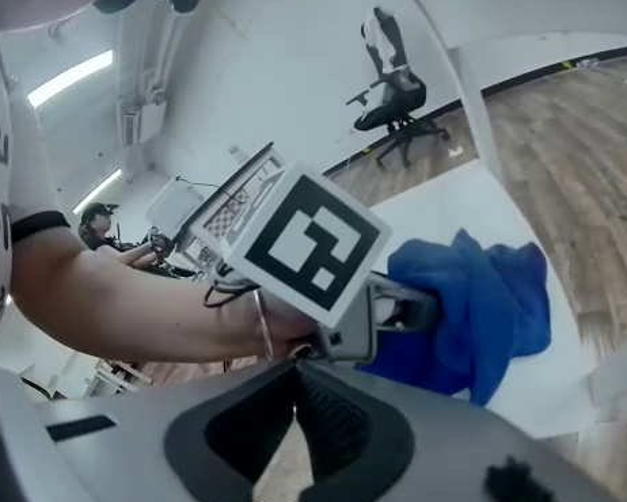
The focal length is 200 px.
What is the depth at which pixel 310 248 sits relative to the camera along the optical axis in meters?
0.096

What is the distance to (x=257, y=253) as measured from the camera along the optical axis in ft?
0.298

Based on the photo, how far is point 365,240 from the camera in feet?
0.327

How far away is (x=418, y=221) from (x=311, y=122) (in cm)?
262.7

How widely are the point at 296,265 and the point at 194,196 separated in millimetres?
1280

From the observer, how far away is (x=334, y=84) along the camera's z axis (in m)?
1.938

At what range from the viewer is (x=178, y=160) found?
3914 mm

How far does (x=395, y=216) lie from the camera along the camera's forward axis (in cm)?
36.9

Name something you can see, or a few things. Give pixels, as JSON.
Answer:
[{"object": "cloth", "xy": [474, 305]}]

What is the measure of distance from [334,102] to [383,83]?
1.134 metres

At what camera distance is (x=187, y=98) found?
2.596m

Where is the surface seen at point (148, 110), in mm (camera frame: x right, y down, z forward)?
(-2631, -2338, 2371)

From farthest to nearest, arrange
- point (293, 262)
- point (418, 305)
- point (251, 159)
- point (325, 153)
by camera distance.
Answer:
1. point (325, 153)
2. point (251, 159)
3. point (418, 305)
4. point (293, 262)

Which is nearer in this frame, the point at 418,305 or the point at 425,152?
the point at 418,305

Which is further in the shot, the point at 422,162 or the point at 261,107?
the point at 261,107

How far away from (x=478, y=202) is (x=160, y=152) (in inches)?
228.40

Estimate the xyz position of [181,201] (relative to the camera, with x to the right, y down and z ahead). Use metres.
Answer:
(-0.779, -0.301, 1.060)

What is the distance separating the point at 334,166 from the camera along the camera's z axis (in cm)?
277.1
